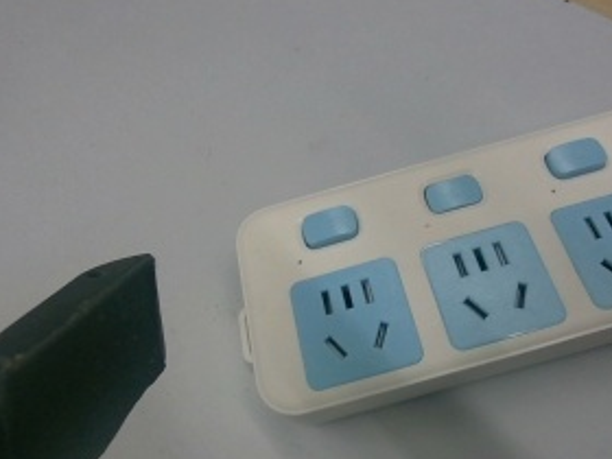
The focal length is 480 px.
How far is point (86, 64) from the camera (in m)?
0.260
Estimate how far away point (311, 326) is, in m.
0.142
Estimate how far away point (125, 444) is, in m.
0.161
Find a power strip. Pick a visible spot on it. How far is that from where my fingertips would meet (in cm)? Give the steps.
Where the fingertips would meet: pixel (386, 267), depth ~ 11.2 cm
Power strip: pixel (499, 274), depth ~ 14.2 cm
Forward = object depth - fingertip depth = 14.2 - 11.2 = 3.0 cm
Right of the fingertips ~ 3.6 cm
Down from the fingertips ~ 0.4 cm
Total distance = sqrt(forward**2 + right**2 + down**2) = sqrt(3.0**2 + 3.6**2 + 0.4**2) = 4.7 cm
